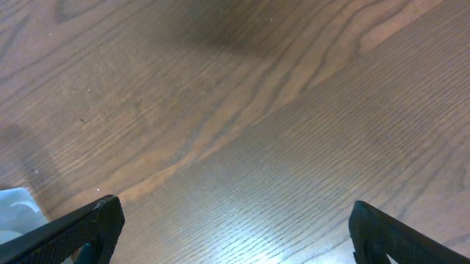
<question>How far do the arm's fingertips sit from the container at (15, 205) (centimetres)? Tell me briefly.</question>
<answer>I estimate 36.3 centimetres.</answer>
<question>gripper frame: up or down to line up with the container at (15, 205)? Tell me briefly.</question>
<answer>Move down.</answer>
